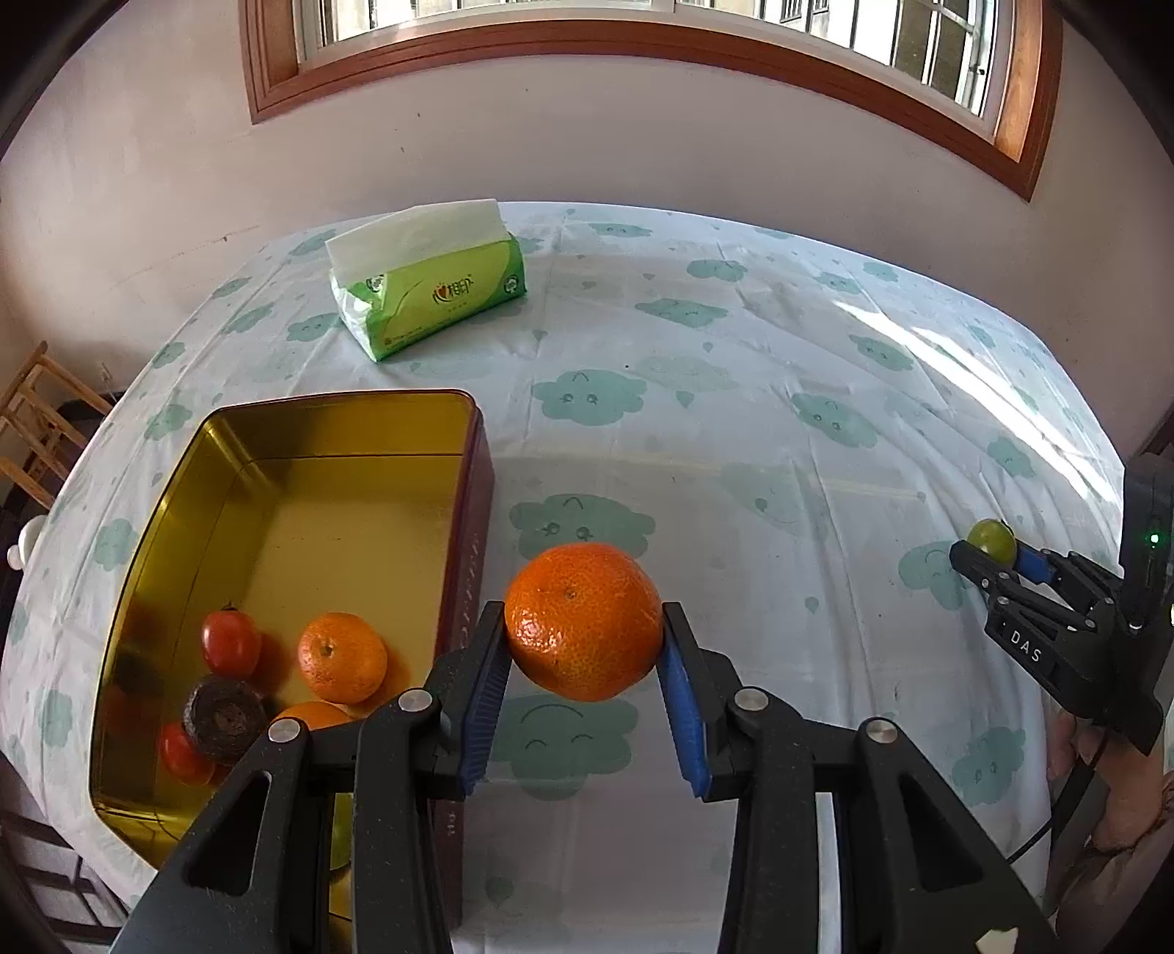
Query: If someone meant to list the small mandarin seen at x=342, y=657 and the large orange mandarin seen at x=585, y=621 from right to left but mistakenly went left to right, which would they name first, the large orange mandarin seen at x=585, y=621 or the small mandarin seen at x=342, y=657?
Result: The small mandarin.
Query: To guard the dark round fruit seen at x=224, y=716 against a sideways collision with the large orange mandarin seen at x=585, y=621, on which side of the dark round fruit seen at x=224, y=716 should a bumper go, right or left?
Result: Right.
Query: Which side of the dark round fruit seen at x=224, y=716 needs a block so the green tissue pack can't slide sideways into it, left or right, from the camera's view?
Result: Right.
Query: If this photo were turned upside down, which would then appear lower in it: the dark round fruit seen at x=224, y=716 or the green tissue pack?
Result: The green tissue pack.
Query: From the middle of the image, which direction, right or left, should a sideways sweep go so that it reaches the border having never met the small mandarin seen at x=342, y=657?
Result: Right.
